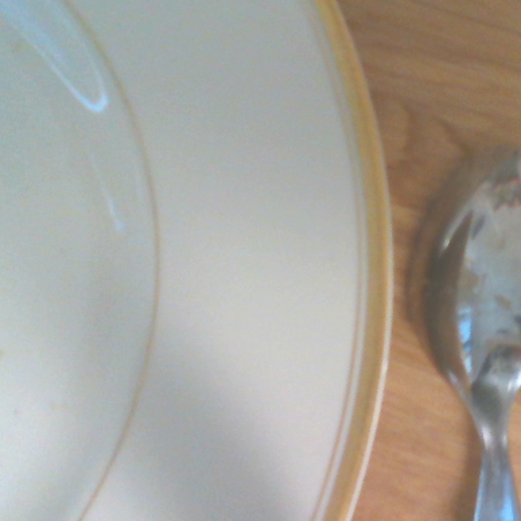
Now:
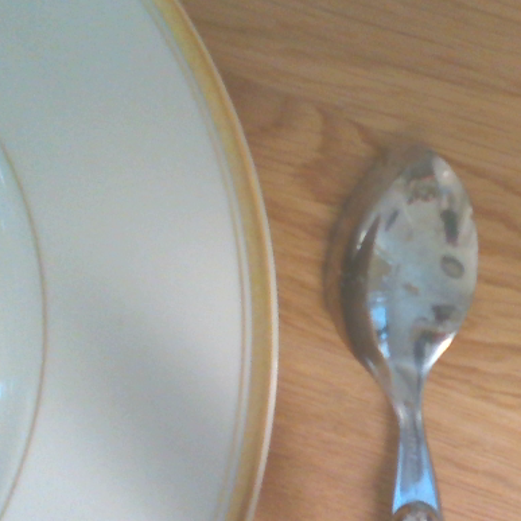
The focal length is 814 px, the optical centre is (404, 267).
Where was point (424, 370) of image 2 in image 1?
[511, 390]
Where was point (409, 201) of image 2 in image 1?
[496, 206]
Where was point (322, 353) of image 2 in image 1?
[397, 367]
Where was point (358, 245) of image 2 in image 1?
[442, 252]
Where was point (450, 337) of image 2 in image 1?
out of view
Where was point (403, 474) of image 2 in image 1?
[484, 501]
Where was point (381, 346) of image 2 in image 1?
[465, 362]
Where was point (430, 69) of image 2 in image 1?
[516, 62]
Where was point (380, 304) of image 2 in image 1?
[467, 318]
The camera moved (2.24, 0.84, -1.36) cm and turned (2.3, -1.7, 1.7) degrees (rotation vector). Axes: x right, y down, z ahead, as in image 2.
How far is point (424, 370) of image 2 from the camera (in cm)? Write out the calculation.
In image 1: (511, 390)
Lens distortion: small
With the camera's turn undone = (511, 390) rotated by (-2.3, 1.7, -1.7) degrees = (541, 421)
Parallax in x = 541 − 424 = 117 px
Pixels from centre = 541 − 404 = 137 px
Depth = (focal length × move right − pixels from centre × move ahead) / parallax = (814 × 2.24 − 137 × (-1.36)) / 117 = (1823.36 − (-186.32)) / 117 = 2009.68 / 117 = 17.2 cm
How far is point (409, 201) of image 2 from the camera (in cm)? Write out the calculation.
In image 1: (496, 206)
Lens distortion: small
With the camera's turn undone = (496, 206) rotated by (-2.3, 1.7, -1.7) degrees = (519, 236)
Parallax in x = 519 − 409 = 110 px
Pixels from centre = 519 − 404 = 115 px
Depth = (focal length × move right − pixels from centre × move ahead) / parallax = (814 × 2.24 − 115 × (-1.36)) / 110 = (1823.36 − (-156.4)) / 110 = 1979.76 / 110 = 18.0 cm
